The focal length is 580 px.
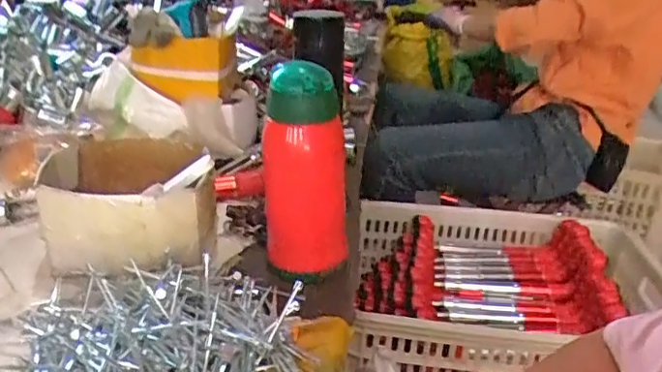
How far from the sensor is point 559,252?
4.046 feet

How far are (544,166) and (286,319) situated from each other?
3.895 feet

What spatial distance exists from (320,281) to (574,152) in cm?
108.2

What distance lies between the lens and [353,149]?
33.92 inches

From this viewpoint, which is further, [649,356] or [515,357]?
[515,357]

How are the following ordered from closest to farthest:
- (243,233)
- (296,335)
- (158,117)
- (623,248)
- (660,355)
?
(660,355)
(296,335)
(243,233)
(158,117)
(623,248)

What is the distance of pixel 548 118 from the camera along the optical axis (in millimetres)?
1494

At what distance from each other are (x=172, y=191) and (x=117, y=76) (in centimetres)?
31.9

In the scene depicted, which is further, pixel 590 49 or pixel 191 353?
pixel 590 49

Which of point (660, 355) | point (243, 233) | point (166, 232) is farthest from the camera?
point (243, 233)

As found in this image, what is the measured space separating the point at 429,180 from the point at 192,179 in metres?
1.06

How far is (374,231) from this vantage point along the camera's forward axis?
1.39 metres

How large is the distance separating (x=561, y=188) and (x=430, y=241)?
1.659 feet

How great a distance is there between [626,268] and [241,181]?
895 mm

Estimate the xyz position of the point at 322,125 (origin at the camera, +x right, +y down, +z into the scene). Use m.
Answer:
(-0.007, -0.054, 0.513)

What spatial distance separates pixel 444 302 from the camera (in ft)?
3.78

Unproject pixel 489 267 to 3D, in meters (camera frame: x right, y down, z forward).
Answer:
(0.342, 0.177, 1.247)

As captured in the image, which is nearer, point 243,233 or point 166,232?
point 166,232

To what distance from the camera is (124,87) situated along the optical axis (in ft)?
2.47

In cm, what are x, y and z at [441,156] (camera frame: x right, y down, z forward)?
(27.8, -7.4, 144.8)

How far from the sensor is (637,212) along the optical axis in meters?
1.80

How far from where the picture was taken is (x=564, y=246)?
1.23 metres

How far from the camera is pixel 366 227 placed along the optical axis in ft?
4.56
